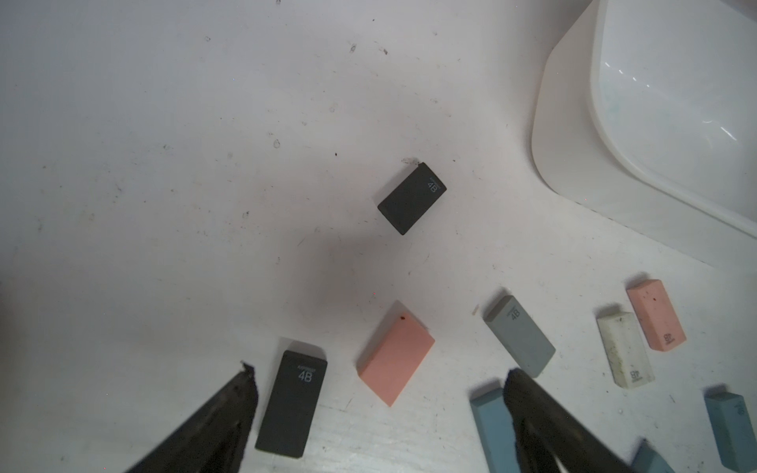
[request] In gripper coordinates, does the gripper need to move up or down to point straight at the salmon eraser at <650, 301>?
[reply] Down.
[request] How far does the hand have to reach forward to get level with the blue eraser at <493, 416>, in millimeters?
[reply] 34 millimeters.
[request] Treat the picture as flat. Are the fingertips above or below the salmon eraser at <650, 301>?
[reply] Below.
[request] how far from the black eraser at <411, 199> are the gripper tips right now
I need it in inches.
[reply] 4.3 inches.
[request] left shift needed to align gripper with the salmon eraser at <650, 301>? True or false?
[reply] False.
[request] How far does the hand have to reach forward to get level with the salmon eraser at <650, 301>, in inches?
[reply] 3.6 inches.
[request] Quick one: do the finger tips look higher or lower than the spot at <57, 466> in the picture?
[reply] Higher.
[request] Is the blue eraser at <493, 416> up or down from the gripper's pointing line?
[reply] Down.
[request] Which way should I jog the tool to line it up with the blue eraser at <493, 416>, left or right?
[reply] Right.
